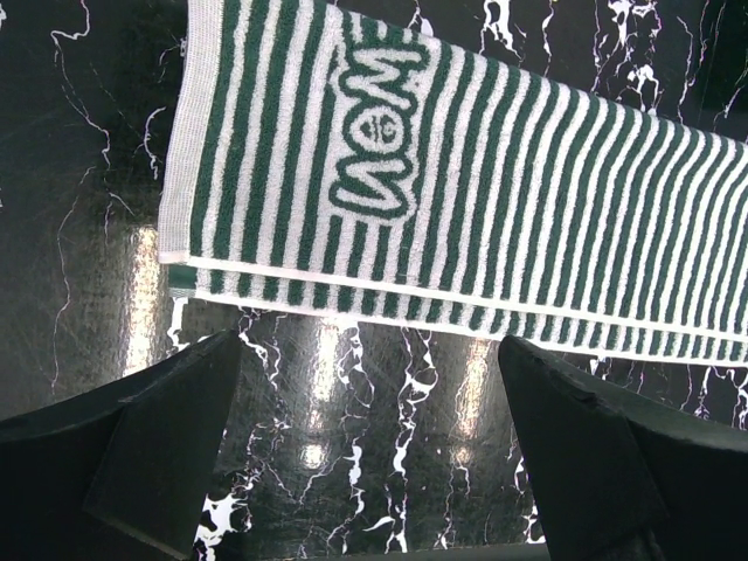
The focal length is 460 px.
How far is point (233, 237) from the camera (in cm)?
26.9
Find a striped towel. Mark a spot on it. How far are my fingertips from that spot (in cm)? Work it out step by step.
Where the fingertips would meet: pixel (369, 344), depth ≈ 14.9 cm
Striped towel: pixel (367, 170), depth ≈ 28.8 cm
Forward = object depth − fingertip depth = 28.8 − 14.9 = 13.9 cm
Right of the fingertips ≈ -0.3 cm
Down from the fingertips ≈ -9.2 cm
Total distance = √(forward² + right² + down²) = √(13.9² + (-0.3)² + (-9.2)²) = 16.7 cm
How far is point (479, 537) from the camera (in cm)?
36.0
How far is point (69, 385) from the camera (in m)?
0.26
